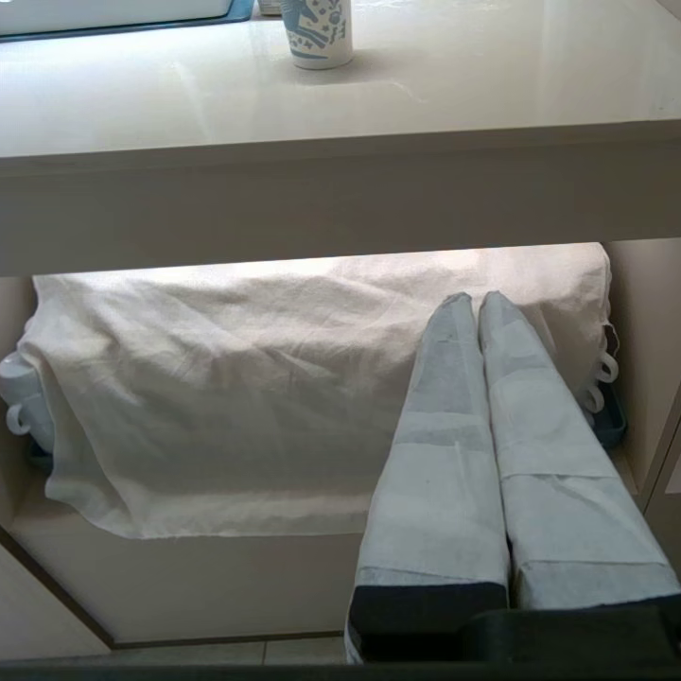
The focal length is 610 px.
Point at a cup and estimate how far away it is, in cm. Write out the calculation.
Pixel: (320, 55)
Opposite edges: (288, 35), (351, 32)
Span in the image = √((351 − 288)² + (35 − 32)²) = 63 px
True span ≈ 5.3 cm
Depth = focal length × true span / span in the image = 610 × 5.3 / 63 = 51.3 cm
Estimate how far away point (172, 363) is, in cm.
74.9
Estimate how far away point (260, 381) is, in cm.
74.9
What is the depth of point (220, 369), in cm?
74.7
